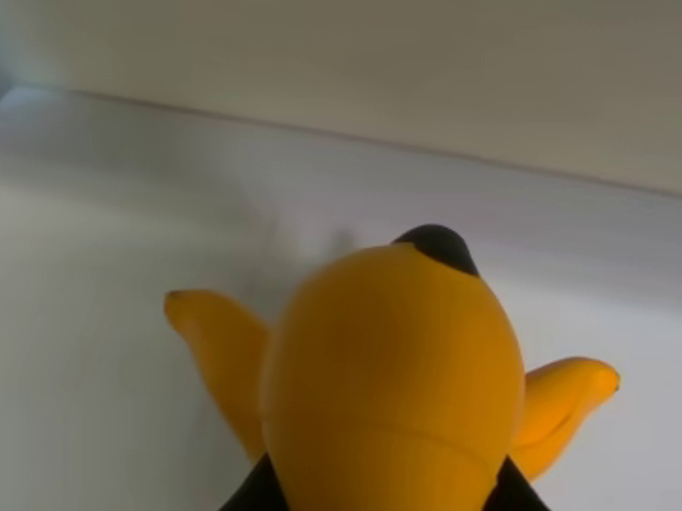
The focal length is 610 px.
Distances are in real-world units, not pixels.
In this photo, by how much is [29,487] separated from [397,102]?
19.6 centimetres

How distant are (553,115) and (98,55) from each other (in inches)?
7.84

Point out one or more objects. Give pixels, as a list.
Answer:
- yellow plush toy (395, 389)

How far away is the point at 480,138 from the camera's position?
255 mm

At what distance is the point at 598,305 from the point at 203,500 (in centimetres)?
15.8

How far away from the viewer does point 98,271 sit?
0.245 metres

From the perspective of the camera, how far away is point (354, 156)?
272mm

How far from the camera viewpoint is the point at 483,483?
2.75 inches

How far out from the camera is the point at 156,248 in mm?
250

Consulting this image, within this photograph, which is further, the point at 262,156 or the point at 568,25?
the point at 262,156

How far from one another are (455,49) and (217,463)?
0.168 meters

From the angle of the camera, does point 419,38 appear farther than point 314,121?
No

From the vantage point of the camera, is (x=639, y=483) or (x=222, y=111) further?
(x=222, y=111)

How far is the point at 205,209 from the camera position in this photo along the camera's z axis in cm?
26.0

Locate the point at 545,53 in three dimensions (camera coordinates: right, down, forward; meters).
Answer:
(0.072, -0.071, 0.212)

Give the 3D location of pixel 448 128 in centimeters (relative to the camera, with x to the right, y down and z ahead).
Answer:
(4.5, -5.4, 25.6)

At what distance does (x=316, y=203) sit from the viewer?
0.259 meters

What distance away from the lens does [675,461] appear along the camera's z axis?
0.200 m
